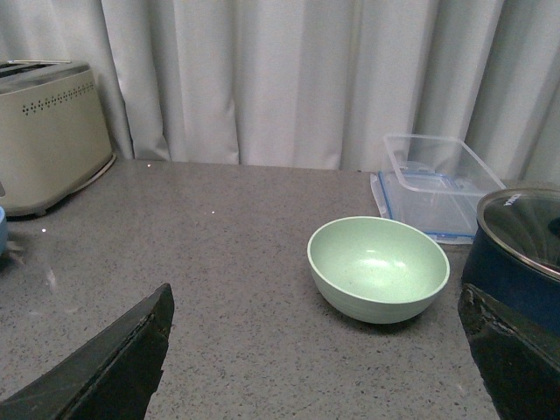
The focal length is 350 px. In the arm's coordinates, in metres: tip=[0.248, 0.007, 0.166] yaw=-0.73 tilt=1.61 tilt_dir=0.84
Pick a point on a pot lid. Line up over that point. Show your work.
Pot lid: at (520, 219)
Where the gripper would land: below the image
Error right in the image ≈ 0.243 m
Error up in the image ≈ 0.243 m
Image right, in the arm's axes = (cos(yaw), sin(yaw)) = (cos(-0.73), sin(-0.73)) = (0.745, -0.667)
Image up, in the arm's axes = (-sin(yaw), cos(yaw)) = (0.667, 0.745)
Move = error right · image right + error up · image up = 0.243 · (0.745, -0.667) + 0.243 · (0.667, 0.745) = (0.343, 0.019) m
Target = tip + move = (0.248, 0.007) + (0.343, 0.019) = (0.591, 0.026) m
Distance to move = √(0.343² + 0.019²) = 0.344 m
Lined up before the move (within 0.02 m)? 0.344 ≥ 0.02, so no
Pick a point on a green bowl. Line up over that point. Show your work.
Green bowl: at (380, 270)
Where the gripper would land: below the image
Error right in the image ≈ 0.102 m
Error up in the image ≈ 0.243 m
Image right, in the arm's axes = (cos(yaw), sin(yaw)) = (cos(-0.73), sin(-0.73)) = (0.745, -0.667)
Image up, in the arm's axes = (-sin(yaw), cos(yaw)) = (0.667, 0.745)
Move = error right · image right + error up · image up = 0.102 · (0.745, -0.667) + 0.243 · (0.667, 0.745) = (0.238, 0.113) m
Target = tip + move = (0.248, 0.007) + (0.238, 0.113) = (0.486, 0.120) m
Distance to move = √(0.238² + 0.113²) = 0.263 m
Lined up before the move (within 0.02 m)? 0.263 ≥ 0.02, so no
